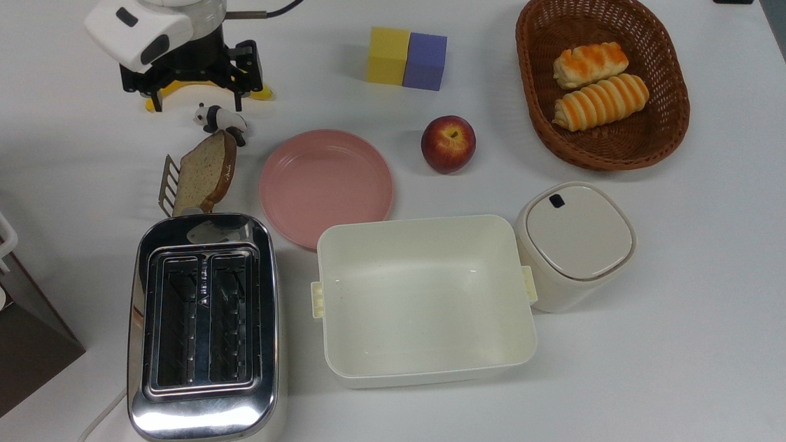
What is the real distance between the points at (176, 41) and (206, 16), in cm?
3.5
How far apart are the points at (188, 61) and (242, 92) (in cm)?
10.5
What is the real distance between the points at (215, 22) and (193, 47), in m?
0.037
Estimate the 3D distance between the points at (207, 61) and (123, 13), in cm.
10.2
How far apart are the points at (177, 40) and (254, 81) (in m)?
0.141
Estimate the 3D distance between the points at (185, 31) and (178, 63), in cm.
6.5
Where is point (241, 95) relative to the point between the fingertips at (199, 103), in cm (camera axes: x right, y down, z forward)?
5.5, -0.6, -2.0
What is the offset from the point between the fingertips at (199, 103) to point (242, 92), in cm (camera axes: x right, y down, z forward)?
5.8, -0.6, -3.5
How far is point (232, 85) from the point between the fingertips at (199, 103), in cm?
6.9
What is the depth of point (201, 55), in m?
0.617
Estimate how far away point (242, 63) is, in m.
0.675
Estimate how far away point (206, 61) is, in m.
0.627
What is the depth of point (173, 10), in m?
0.540
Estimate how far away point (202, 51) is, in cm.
61.1
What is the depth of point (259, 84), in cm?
70.5
